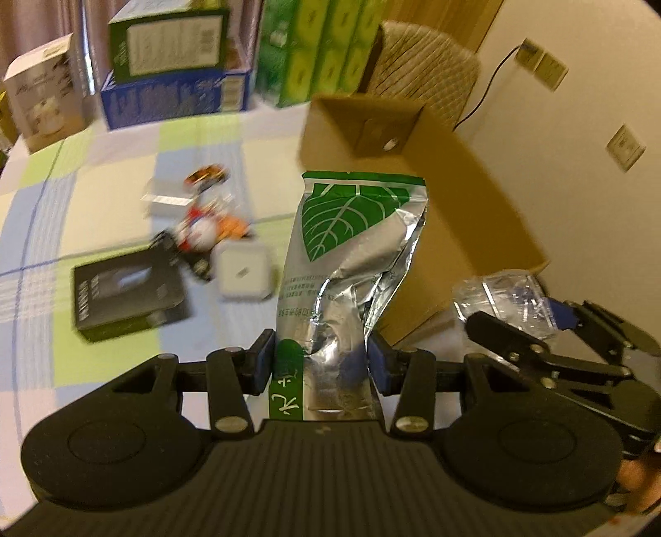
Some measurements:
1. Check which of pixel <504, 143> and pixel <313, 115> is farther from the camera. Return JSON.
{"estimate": "pixel <504, 143>"}
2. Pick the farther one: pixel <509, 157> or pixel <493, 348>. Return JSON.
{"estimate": "pixel <509, 157>"}
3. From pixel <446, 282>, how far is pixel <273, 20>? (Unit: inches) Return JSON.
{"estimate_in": 21.1}
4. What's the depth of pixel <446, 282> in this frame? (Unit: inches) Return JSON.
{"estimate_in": 17.0}
